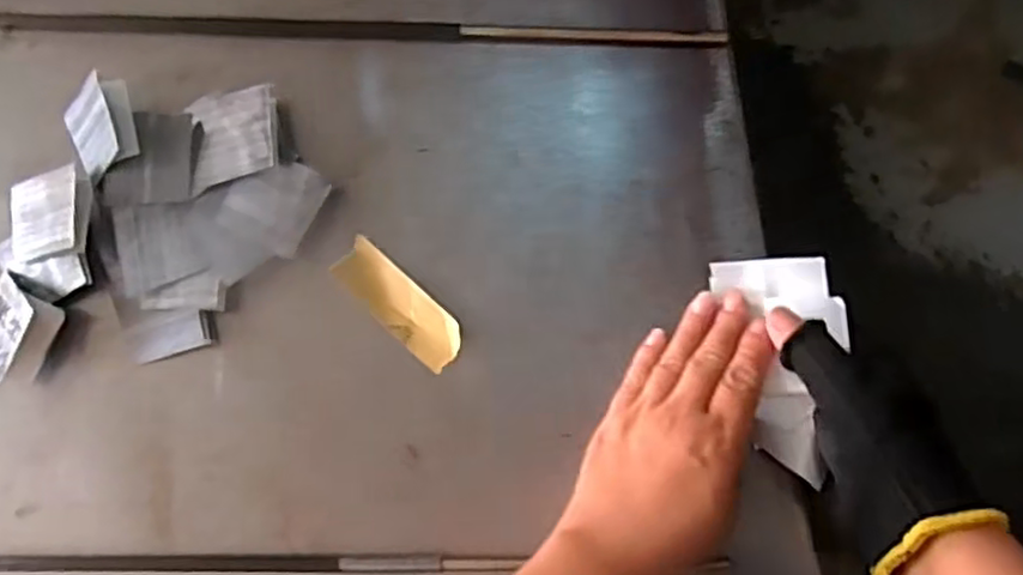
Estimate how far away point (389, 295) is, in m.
0.45
